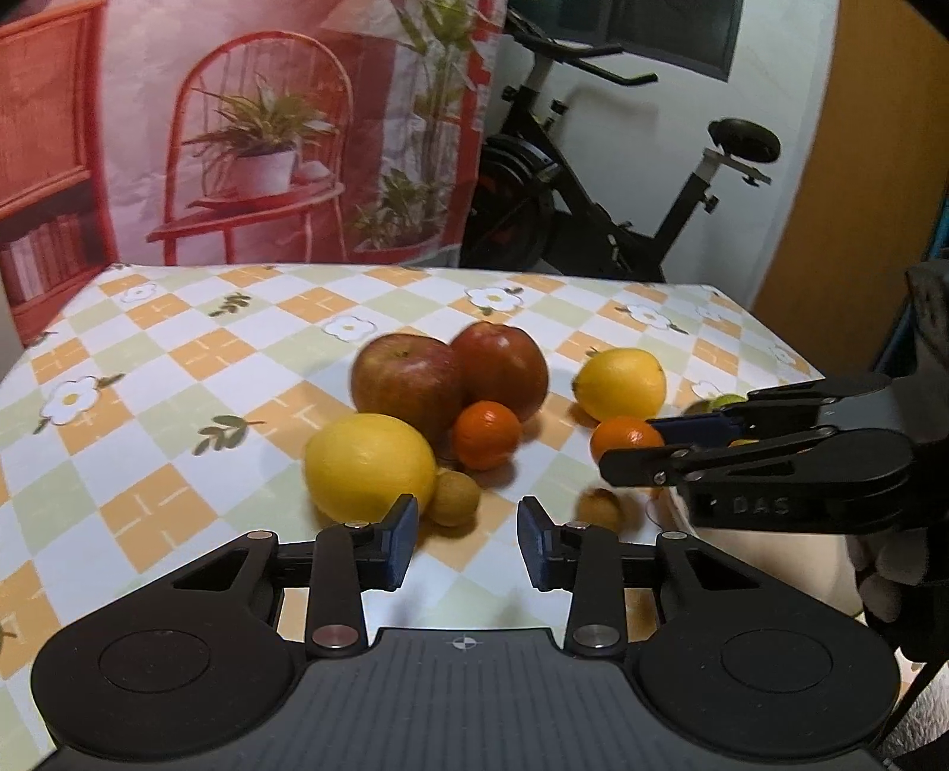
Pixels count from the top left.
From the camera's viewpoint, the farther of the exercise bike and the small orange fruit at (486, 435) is the exercise bike.
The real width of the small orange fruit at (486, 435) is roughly thirty-eight millimetres.
